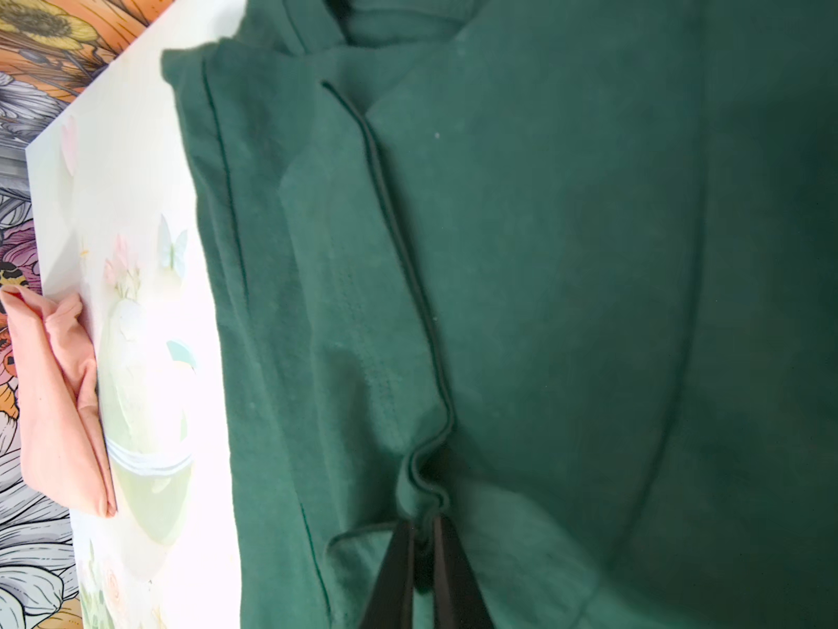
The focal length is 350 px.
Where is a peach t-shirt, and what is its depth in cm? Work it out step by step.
Position in the image: (60, 413)
Edges: (41, 296), (72, 508)
Size in the image = √((72 − 41)² + (508 − 296)²) = 214 px
Actual size ≈ 21.4 cm
Distance = focal length × actual size / size in the image = 350 × 21.4 / 214 = 35.0 cm
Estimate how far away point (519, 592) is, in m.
0.106
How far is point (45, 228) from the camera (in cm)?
42.2
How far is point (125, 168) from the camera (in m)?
0.270
